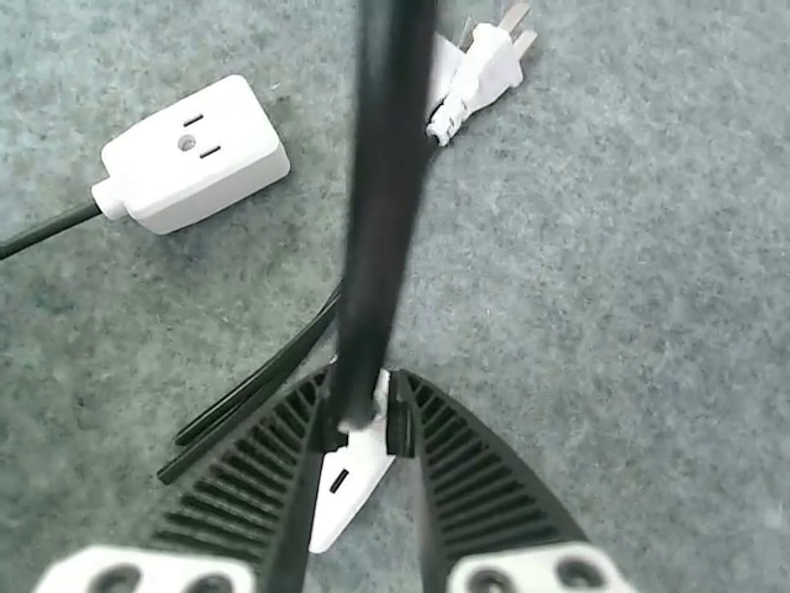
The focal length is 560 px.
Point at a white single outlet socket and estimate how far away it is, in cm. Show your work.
Position in the image: (191, 155)
Endpoints: (99, 208), (269, 119)
Apparent size = √((269 − 99)² + (208 − 119)²) = 192 px
Real size ≈ 5.5 cm
Depth = focal length × real size ÷ apparent size = 560 × 5.5 ÷ 192 = 16.0 cm
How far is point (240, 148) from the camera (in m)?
0.162
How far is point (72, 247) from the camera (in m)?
0.178
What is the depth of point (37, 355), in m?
0.170
